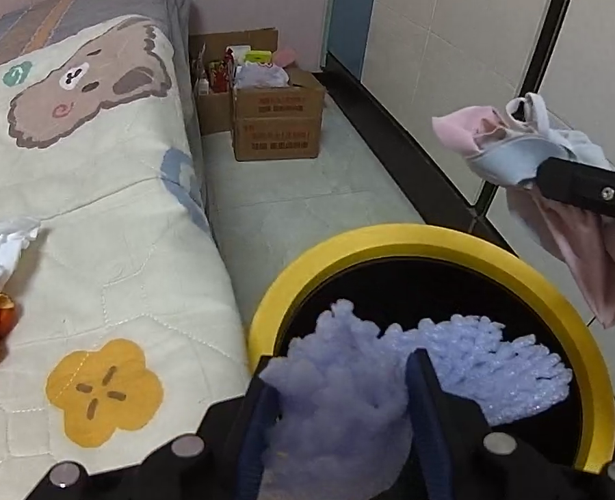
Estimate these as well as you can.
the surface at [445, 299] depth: 14.3 in
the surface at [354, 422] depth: 4.2 in
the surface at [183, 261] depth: 9.5 in
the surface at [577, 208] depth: 6.0 in
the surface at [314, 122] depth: 51.4 in
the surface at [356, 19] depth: 53.3 in
